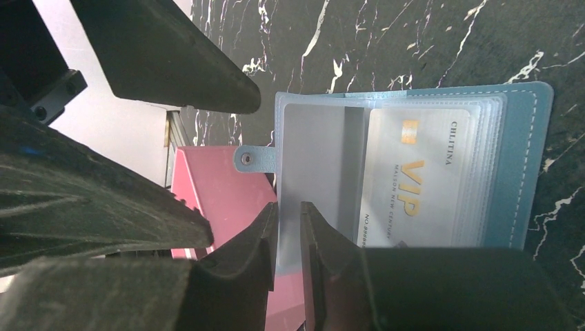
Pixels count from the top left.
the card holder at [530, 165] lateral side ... right
